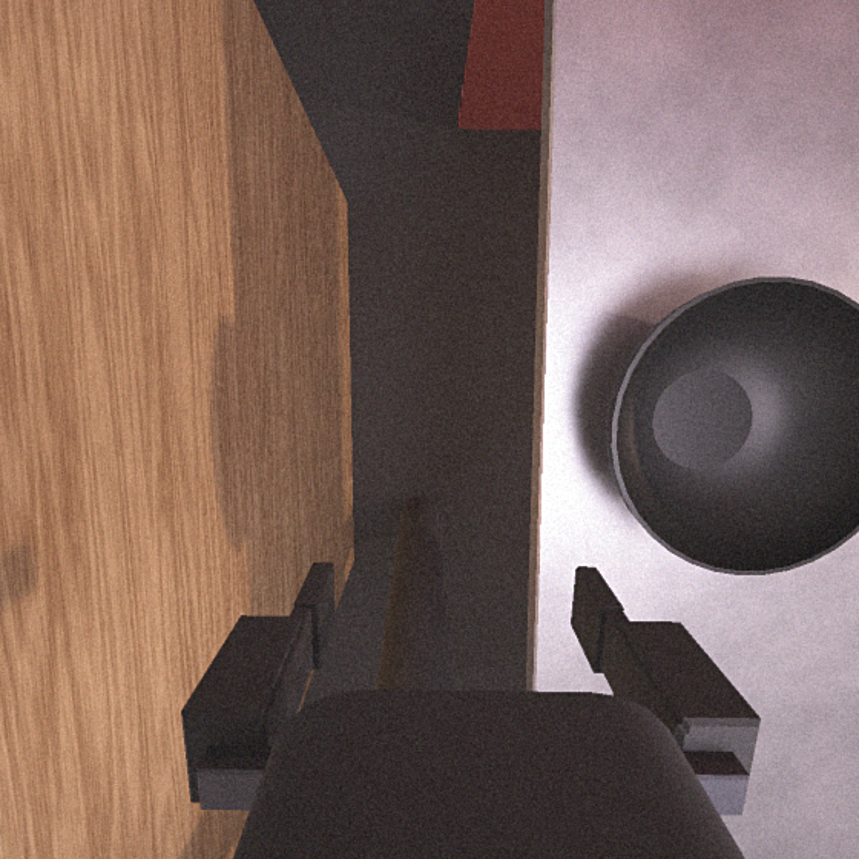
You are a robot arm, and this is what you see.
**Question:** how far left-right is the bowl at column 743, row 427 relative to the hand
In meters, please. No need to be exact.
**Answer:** Looks like 0.23 meters to the right.

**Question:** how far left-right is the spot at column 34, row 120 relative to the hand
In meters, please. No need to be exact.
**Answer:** Looks like 0.18 meters to the left.

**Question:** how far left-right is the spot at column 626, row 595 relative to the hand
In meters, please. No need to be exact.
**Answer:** Looks like 0.15 meters to the right.

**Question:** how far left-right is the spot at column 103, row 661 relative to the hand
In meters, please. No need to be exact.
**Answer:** Looks like 0.19 meters to the left.

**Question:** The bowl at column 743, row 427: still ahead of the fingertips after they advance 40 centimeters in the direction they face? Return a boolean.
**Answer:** False

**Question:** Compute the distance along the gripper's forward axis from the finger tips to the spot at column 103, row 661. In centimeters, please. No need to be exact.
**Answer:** Around 10 centimeters to go.

